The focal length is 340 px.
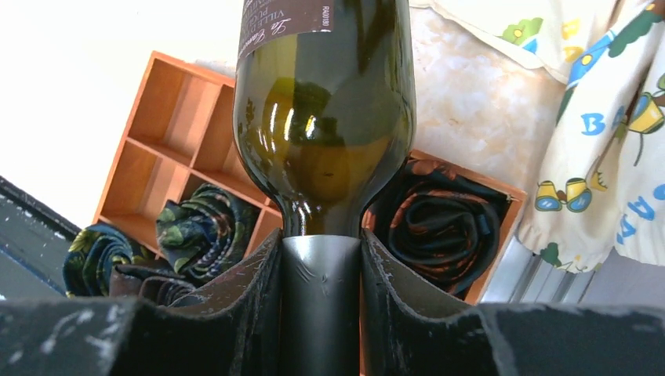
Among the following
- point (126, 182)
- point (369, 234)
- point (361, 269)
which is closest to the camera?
point (361, 269)

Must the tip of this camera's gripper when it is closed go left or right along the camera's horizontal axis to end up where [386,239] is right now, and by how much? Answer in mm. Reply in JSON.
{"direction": "right", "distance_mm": 41}

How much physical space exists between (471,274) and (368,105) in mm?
158

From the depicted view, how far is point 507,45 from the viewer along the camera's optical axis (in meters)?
0.256

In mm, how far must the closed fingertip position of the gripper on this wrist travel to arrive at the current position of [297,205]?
38

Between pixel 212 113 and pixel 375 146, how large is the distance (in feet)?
0.749

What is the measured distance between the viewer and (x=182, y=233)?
0.273 meters

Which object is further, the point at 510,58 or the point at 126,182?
the point at 126,182

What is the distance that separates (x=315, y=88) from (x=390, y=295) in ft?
0.215

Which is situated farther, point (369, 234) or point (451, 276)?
point (451, 276)

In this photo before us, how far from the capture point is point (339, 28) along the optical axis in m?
0.110

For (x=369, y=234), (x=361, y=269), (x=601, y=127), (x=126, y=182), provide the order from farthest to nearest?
(x=126, y=182) → (x=601, y=127) → (x=369, y=234) → (x=361, y=269)

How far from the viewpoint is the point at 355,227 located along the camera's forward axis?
0.398ft

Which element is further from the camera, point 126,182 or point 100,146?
point 100,146

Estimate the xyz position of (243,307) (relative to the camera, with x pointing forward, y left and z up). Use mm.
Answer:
(69, 18, -24)

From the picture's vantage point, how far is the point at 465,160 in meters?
0.280

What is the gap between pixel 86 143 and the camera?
16.06 inches

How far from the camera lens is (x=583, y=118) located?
0.201m

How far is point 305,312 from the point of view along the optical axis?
0.108m

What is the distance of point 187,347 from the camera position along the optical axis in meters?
0.032

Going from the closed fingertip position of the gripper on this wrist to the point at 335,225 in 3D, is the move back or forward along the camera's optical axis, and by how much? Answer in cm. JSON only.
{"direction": "back", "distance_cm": 3.2}

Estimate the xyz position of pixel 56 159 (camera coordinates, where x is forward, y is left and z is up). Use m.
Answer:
(0.423, 0.348, 0.039)

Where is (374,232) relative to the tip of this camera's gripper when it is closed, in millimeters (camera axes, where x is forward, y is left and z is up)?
(92, -34, -9)

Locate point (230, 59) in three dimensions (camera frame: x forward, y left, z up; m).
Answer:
(0.348, 0.105, 0.135)

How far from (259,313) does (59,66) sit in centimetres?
52.0

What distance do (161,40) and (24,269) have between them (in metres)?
0.342

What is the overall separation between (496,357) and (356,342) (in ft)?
0.145
